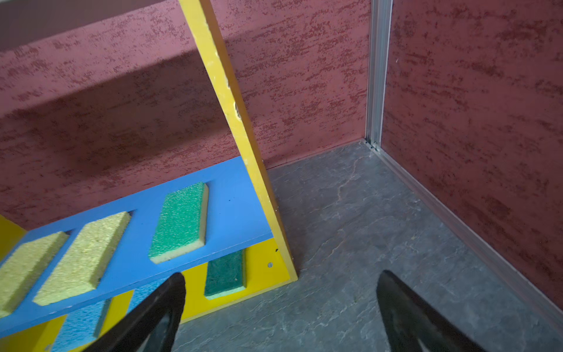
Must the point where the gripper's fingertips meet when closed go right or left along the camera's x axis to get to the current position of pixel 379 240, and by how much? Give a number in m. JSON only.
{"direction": "right", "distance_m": 0.189}

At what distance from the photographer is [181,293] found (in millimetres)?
93

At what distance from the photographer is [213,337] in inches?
12.50

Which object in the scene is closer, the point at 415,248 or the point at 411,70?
the point at 415,248

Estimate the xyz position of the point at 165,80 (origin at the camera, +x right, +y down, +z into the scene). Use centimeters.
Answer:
(-24.9, -18.9, 44.0)

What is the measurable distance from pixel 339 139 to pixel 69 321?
72.5cm

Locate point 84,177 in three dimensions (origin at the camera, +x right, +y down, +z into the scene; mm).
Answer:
(-524, 17, 535)

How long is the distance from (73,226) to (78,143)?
8.50 inches

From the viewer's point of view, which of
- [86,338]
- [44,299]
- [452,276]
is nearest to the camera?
[44,299]

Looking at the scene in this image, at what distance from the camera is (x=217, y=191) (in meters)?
0.348

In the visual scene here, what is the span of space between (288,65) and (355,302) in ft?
1.529

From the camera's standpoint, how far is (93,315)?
0.362m

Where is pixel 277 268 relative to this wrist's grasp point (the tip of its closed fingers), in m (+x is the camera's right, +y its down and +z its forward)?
(0.000, 0.116, 0.265)

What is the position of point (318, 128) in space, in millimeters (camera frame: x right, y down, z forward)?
(121, -117, 585)

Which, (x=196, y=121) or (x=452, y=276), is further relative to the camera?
(x=196, y=121)

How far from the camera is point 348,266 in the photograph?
346mm

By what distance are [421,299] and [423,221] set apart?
0.372 meters

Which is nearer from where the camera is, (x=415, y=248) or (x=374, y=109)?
(x=415, y=248)

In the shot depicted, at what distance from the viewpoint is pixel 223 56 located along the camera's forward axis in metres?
0.166

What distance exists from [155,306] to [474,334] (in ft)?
1.230

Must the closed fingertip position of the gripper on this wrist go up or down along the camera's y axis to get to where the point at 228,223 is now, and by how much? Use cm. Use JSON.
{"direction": "down", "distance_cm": 2.1}

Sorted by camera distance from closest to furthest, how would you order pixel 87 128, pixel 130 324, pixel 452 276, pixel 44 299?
pixel 130 324 → pixel 44 299 → pixel 452 276 → pixel 87 128

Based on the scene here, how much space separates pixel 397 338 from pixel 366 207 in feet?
1.214

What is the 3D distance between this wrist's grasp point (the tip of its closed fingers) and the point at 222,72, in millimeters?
136

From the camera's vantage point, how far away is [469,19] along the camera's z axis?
0.290 metres

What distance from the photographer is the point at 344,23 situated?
0.449m

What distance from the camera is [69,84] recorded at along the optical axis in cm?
41.2
